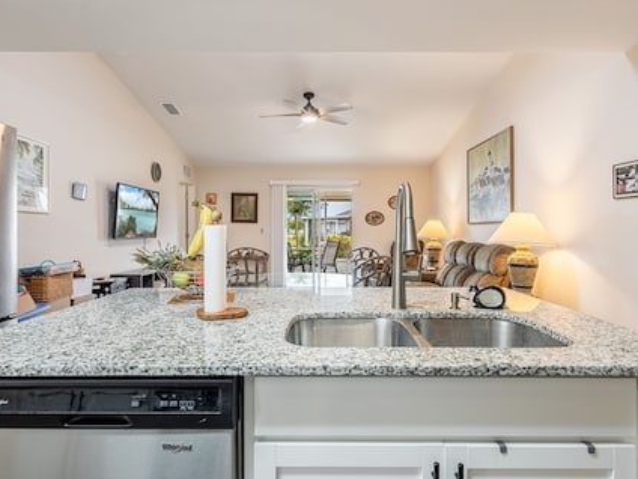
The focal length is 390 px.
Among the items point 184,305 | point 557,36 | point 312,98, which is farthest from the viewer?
point 312,98

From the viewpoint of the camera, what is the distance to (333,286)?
220 cm

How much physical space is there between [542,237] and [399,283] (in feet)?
8.03

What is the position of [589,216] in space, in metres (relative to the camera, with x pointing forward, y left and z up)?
(3.03, -2.10, 0.18)

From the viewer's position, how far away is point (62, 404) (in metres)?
0.91

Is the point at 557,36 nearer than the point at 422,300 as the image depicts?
No

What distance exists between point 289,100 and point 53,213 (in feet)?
9.51

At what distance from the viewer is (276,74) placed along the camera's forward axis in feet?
14.6

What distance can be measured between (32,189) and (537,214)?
4.54 metres

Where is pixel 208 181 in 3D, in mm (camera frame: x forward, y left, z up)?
(7562, 2138, 1125)

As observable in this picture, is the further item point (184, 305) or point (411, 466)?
point (184, 305)

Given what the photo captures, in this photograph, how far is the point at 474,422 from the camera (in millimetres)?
929

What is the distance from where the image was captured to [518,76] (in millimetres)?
4055

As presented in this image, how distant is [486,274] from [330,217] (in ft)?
13.3

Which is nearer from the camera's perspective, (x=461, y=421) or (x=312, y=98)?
(x=461, y=421)

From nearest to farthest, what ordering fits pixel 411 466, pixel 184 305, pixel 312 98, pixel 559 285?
pixel 411 466
pixel 184 305
pixel 559 285
pixel 312 98

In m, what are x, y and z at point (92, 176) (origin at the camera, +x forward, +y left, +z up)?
(4.24, 2.45, 0.68)

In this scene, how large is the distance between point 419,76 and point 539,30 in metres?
2.38

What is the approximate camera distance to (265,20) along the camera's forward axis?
2.13m

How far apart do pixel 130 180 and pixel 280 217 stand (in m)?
3.08

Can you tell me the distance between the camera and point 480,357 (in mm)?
928

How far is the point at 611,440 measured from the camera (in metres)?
0.92

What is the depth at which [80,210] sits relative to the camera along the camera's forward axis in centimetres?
402
